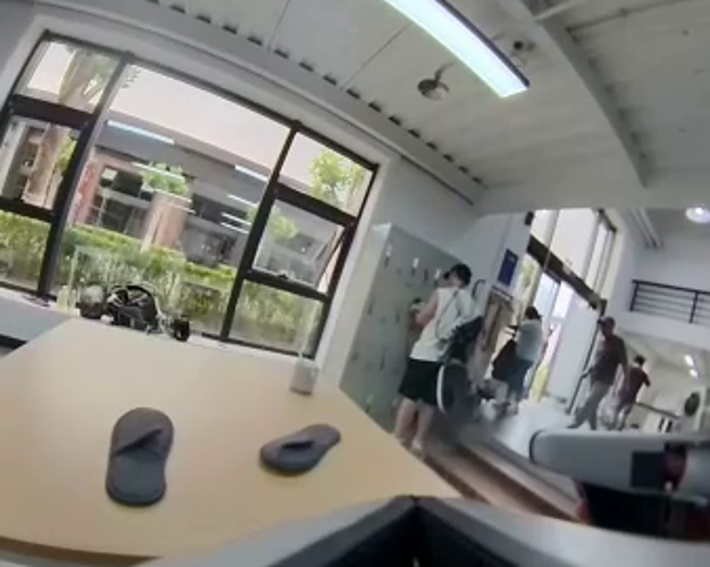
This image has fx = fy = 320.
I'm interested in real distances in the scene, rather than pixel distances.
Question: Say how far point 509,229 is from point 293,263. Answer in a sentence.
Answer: The real-world distance between point 509,229 and point 293,263 is approximately 274 centimetres.

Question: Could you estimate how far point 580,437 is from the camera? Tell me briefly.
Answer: The distance from the camera to point 580,437 is 12 centimetres.

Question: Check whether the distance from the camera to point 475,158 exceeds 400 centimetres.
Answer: no

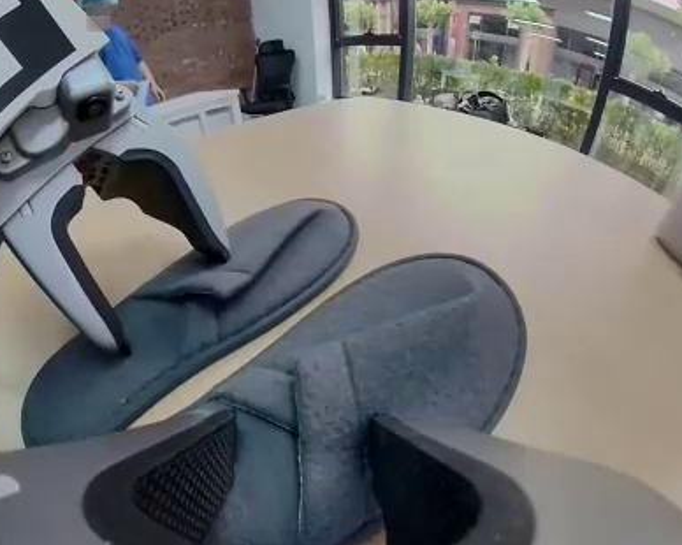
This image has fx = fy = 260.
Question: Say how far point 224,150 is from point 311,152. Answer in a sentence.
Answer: The real-world distance between point 224,150 and point 311,152 is approximately 16 centimetres.

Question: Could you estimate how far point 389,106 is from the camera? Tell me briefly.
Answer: The distance from the camera to point 389,106 is 65 centimetres.

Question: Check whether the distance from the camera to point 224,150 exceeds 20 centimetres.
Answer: yes

